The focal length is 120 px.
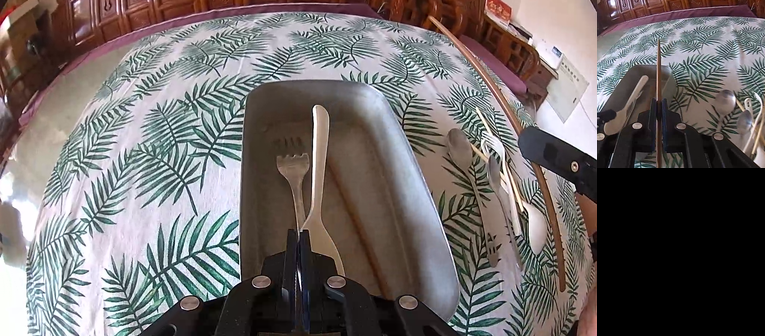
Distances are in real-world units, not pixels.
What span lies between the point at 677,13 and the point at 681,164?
1120 millimetres

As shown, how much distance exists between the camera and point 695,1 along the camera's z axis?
98.6cm

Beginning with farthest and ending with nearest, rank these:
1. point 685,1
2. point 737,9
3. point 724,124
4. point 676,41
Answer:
point 685,1, point 737,9, point 676,41, point 724,124

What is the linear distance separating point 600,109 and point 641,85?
0.510 feet

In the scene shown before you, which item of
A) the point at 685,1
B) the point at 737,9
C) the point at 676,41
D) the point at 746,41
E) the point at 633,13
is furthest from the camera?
the point at 633,13

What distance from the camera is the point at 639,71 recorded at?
0.980 ft

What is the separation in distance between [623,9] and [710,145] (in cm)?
174.4

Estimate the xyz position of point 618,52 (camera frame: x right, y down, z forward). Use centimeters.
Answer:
(-28.1, -14.0, 48.2)

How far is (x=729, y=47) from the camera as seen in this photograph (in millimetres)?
343

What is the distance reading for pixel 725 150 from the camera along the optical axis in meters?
0.062

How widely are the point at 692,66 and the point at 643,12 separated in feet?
4.234

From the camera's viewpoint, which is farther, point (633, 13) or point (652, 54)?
point (633, 13)

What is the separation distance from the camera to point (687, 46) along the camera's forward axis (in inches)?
15.40

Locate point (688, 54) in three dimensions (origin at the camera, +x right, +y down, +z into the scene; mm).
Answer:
(23, -88, 361)

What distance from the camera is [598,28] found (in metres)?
1.384

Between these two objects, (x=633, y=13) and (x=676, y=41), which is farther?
(x=633, y=13)

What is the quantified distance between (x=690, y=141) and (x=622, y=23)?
5.441ft

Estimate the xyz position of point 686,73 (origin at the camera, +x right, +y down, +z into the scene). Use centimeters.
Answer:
(1.4, -2.6, 30.7)

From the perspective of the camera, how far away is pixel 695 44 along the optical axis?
0.390m

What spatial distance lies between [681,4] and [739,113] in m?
1.202

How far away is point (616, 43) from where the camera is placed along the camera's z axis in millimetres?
575

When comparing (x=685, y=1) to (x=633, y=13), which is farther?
(x=633, y=13)

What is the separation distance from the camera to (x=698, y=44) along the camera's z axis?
38.5 centimetres
